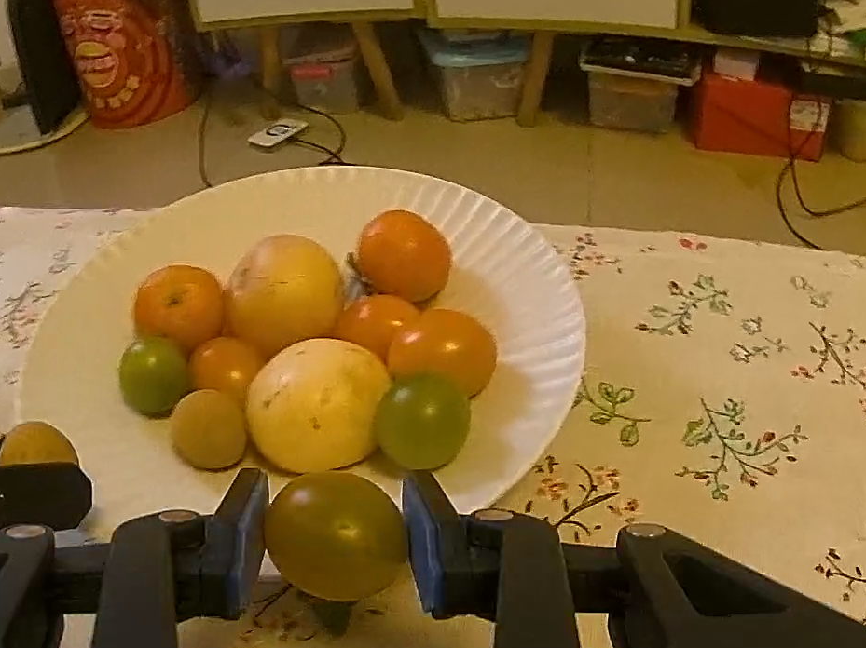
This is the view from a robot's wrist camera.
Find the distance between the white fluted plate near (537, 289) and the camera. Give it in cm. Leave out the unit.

24.9

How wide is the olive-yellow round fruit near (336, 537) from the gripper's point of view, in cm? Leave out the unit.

2.6

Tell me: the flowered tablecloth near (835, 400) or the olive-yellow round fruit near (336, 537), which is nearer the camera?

olive-yellow round fruit

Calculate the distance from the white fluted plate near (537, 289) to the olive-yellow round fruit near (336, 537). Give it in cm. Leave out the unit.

15.4

